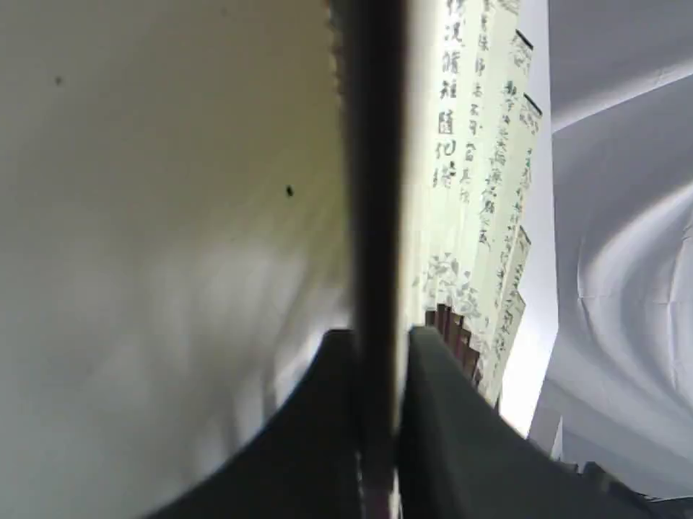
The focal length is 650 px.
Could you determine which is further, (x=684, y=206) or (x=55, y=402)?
(x=684, y=206)

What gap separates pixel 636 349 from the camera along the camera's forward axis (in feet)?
6.611

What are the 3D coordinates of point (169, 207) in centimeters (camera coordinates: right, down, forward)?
(-4.7, -1.4, 17.3)

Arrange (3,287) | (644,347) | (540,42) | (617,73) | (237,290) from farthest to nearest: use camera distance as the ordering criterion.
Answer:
(644,347) → (617,73) → (540,42) → (237,290) → (3,287)

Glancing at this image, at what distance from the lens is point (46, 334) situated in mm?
146

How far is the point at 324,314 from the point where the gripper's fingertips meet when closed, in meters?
0.136

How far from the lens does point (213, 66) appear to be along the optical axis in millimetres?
178

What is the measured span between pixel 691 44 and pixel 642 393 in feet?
4.600

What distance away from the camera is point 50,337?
0.480 feet

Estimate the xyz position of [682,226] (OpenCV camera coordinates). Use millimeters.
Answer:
(809, -79, 1551)

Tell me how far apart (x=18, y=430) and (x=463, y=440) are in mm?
106

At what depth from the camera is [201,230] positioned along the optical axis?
18.5 centimetres

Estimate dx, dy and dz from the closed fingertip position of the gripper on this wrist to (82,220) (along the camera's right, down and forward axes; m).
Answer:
(-0.065, -0.031, 0.026)

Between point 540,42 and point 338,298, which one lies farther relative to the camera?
point 540,42

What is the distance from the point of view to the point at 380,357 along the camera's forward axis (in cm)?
10.4

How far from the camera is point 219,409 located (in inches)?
8.09

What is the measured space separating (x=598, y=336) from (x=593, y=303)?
184 millimetres

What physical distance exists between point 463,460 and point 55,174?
0.108 meters

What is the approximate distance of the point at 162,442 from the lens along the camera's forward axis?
0.607 feet

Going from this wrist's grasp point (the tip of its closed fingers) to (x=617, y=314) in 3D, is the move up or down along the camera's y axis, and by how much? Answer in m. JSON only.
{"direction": "down", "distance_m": 0.139}

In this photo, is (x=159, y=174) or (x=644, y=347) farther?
(x=644, y=347)

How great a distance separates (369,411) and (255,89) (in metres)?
0.128

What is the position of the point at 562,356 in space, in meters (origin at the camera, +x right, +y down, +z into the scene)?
(0.724, 0.324, 2.186)

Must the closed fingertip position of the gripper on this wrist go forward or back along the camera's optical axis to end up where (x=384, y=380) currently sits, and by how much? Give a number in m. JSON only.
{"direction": "back", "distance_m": 0.024}

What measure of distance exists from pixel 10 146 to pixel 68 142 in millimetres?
14

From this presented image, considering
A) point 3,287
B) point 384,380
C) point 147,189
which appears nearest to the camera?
point 384,380

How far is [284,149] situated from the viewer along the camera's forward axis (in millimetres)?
216
